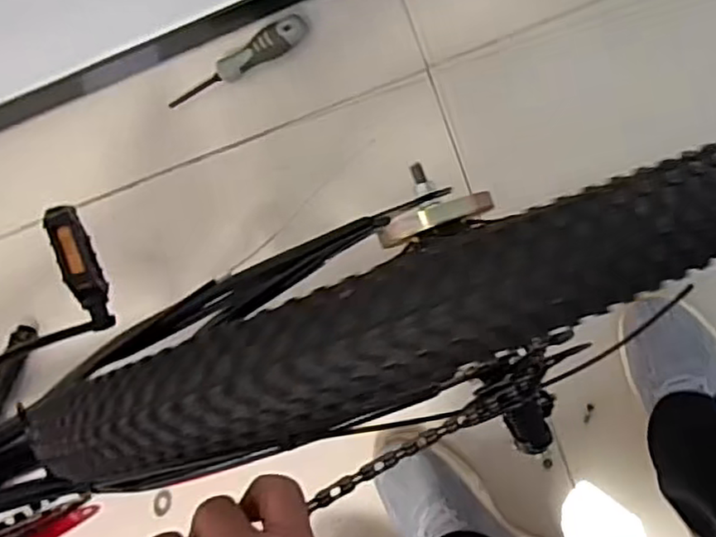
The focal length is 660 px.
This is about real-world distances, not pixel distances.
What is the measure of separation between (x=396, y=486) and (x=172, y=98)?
1.698 feet

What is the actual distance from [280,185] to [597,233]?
0.636 metres

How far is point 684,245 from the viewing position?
22.0cm

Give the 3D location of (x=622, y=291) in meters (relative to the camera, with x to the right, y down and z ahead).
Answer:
(0.092, 0.008, 0.222)

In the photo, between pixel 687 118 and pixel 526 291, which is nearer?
pixel 526 291

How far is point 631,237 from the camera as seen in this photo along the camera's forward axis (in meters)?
0.216

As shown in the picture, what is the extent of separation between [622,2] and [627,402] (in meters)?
0.505

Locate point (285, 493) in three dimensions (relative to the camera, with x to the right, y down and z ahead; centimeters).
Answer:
(-3.1, 10.4, 32.2)

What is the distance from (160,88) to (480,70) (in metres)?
0.375

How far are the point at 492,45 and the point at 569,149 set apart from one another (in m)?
0.164

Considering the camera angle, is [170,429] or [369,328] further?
[170,429]

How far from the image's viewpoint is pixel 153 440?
265mm

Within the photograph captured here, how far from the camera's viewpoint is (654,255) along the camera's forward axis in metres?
0.218

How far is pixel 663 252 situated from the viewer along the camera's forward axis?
218 mm

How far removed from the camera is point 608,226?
0.214m

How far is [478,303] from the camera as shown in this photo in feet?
0.711

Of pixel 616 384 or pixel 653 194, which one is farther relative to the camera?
pixel 616 384

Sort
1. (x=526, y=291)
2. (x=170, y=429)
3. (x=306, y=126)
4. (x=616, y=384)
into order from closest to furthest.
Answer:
(x=526, y=291), (x=170, y=429), (x=616, y=384), (x=306, y=126)

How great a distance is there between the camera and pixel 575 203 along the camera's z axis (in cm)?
22.4

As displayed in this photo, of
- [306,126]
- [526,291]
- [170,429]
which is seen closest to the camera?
[526,291]

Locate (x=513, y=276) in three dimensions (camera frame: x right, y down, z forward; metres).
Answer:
(0.052, 0.003, 0.215)

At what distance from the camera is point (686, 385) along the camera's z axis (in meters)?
0.621
